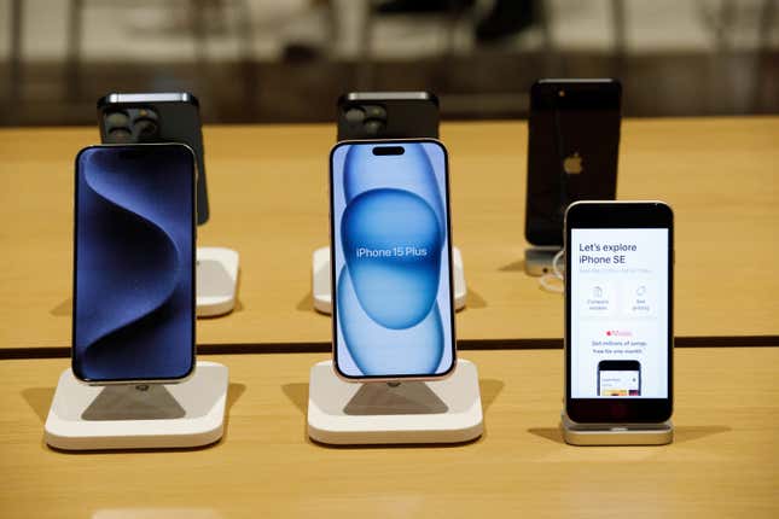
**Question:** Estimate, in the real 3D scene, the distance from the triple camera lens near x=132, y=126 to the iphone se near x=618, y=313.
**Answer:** about 40.2 cm

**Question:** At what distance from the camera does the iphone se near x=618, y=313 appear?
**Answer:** about 109.1 cm

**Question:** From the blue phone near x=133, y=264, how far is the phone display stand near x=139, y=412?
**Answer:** about 9.6 cm

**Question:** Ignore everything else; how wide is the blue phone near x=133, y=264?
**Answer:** about 7.7 cm

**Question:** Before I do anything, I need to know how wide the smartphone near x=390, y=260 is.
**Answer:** about 7.9 cm

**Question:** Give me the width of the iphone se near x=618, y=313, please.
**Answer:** about 6.8 cm

